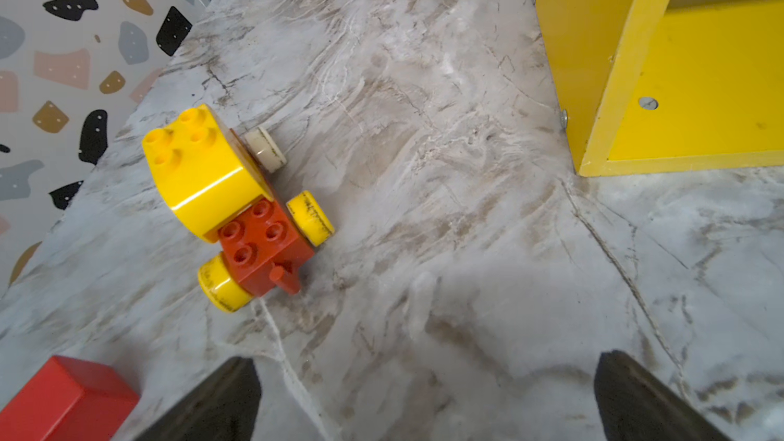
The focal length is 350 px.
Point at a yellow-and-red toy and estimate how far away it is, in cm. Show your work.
Location: (209, 167)
Edge pixels: (199, 106), (280, 287)
Apparent size = √((280 - 199)² + (287 - 106)²) = 198 px
Physical size ≈ 8.7 cm
Distance = focal length × physical size / apparent size = 350 × 8.7 / 198 = 15.4 cm
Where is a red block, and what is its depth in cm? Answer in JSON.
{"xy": [265, 247], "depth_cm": 16.2}
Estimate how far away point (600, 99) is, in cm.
15.0
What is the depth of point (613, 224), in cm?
17.2
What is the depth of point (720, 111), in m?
0.187
